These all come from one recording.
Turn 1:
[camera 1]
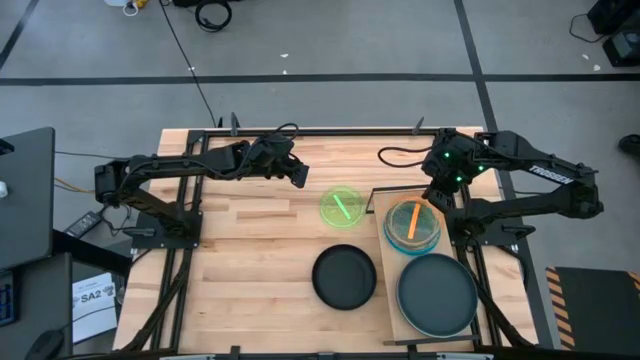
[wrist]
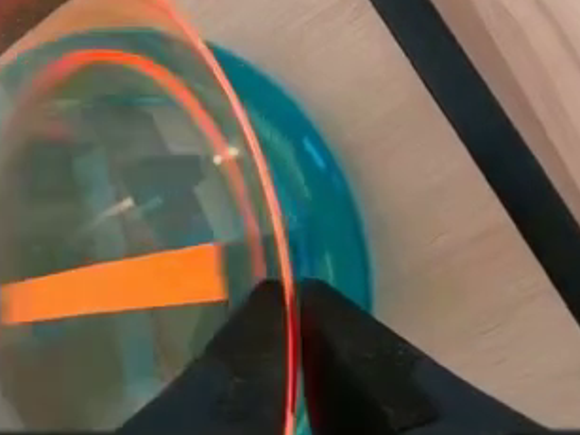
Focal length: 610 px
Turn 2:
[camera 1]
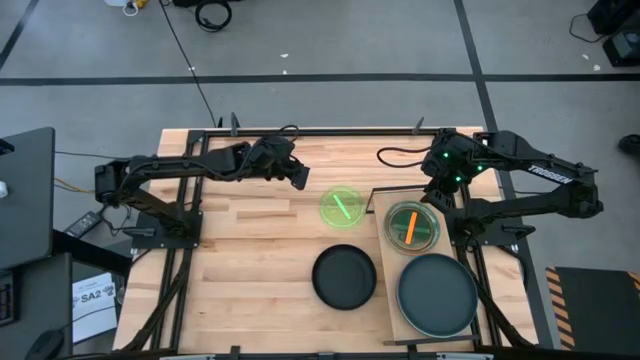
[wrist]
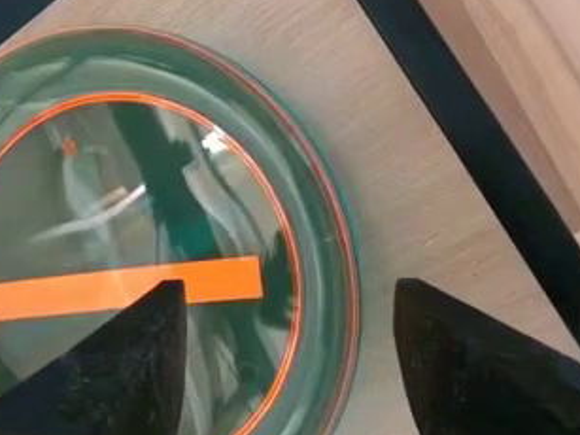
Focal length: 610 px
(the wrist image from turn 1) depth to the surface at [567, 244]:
13 centimetres
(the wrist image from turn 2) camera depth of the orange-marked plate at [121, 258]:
18 centimetres
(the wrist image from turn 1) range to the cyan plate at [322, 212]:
17 centimetres
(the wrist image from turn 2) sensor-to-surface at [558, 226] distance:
13 centimetres
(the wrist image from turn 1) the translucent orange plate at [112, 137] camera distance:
16 centimetres
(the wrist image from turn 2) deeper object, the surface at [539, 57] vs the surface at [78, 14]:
The surface at [539, 57]
